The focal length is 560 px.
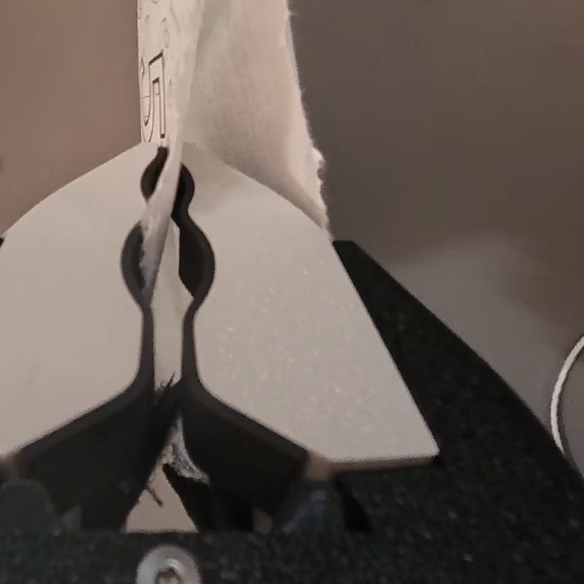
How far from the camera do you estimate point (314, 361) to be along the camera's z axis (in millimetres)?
80

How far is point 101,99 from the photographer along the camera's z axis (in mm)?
234

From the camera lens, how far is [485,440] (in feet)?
0.251

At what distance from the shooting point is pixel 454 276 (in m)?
0.260

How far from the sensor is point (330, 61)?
0.234 meters

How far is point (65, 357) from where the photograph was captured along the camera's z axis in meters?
0.073

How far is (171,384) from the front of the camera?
0.539 ft
